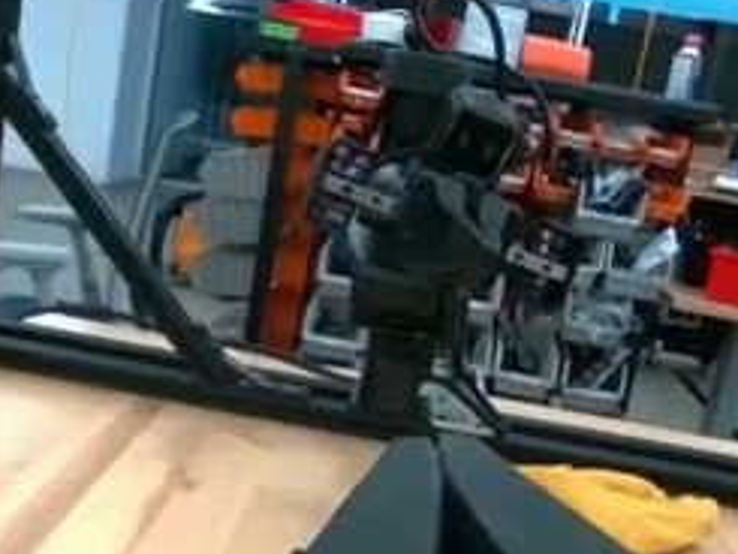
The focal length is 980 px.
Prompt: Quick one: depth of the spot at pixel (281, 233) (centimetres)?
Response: 267.6

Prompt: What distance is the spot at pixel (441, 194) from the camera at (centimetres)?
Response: 59.1

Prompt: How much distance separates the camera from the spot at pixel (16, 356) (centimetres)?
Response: 77.7

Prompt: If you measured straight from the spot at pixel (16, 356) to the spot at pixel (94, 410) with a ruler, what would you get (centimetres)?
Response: 10.8

